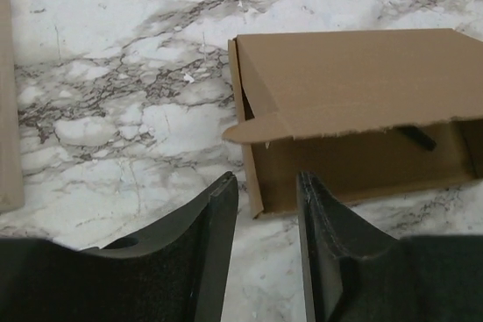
Q: If the box at 337,105 were pushed directly toward the centre of the photo, which way would it move in the image, right or left?
A: Left
Q: Which edge of the photo, left or right, is the lid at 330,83 nearer to?
A: Right
